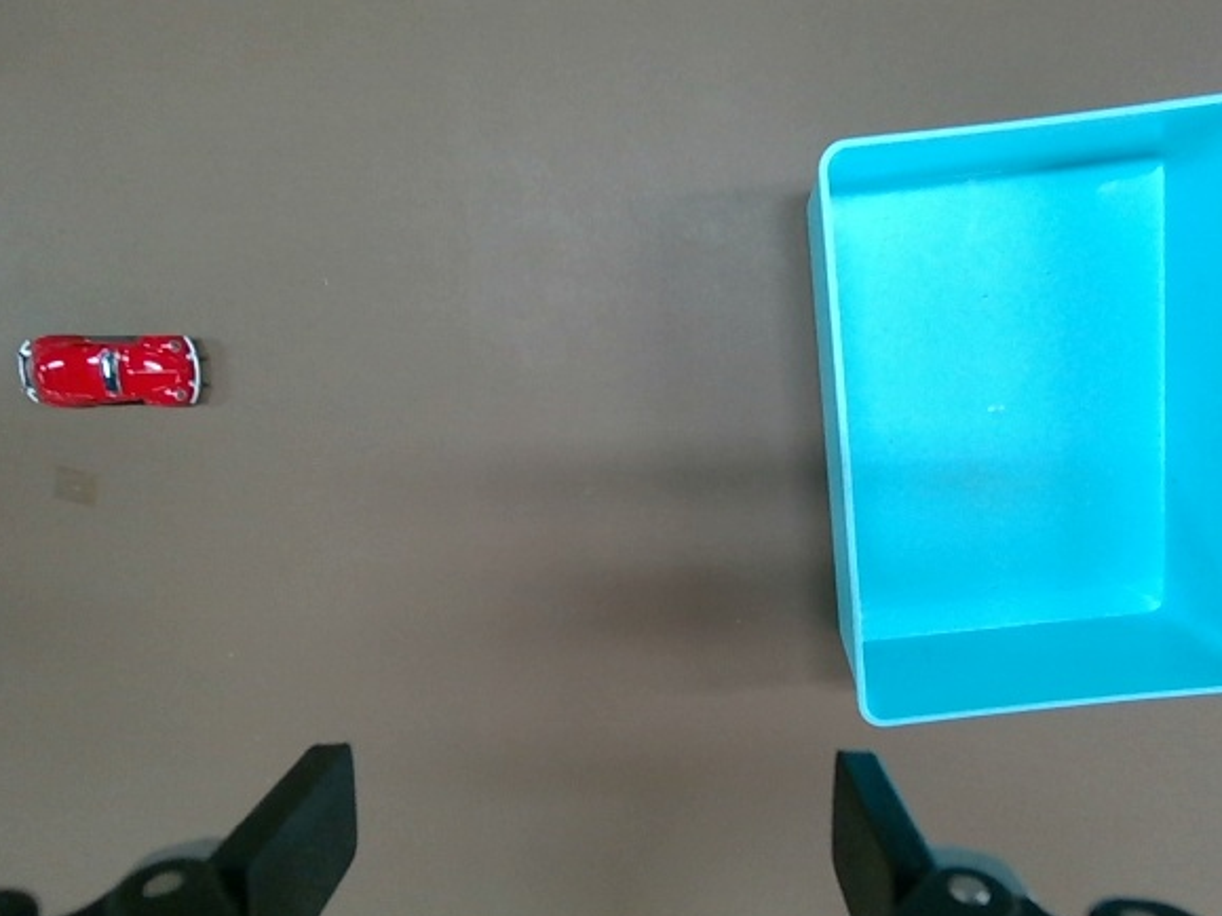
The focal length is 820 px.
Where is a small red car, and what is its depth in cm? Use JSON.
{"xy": [66, 370], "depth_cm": 50.8}
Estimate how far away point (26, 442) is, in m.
0.551
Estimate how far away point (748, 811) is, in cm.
58.3
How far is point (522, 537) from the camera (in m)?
0.552
